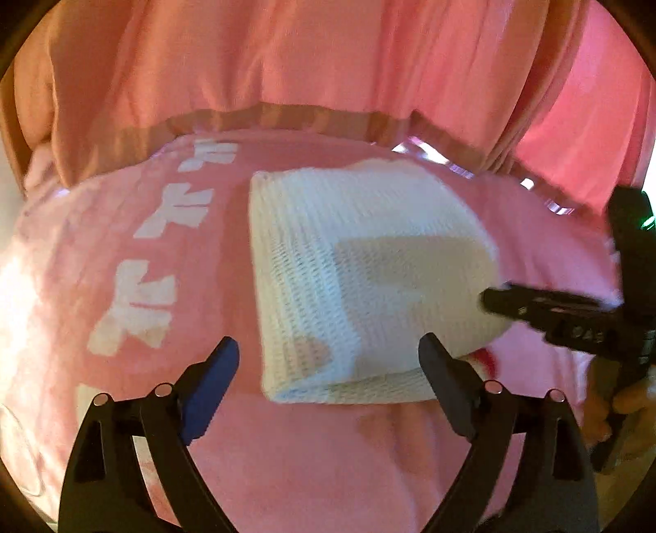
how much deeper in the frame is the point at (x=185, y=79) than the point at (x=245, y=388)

94 mm

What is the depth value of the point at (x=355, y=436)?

156 mm

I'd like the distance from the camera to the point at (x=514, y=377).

201 mm

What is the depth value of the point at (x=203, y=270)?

224 mm

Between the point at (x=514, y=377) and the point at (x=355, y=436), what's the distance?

195 mm

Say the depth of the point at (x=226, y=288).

217 mm

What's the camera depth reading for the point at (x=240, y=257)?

242 mm

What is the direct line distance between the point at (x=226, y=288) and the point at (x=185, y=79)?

336 mm

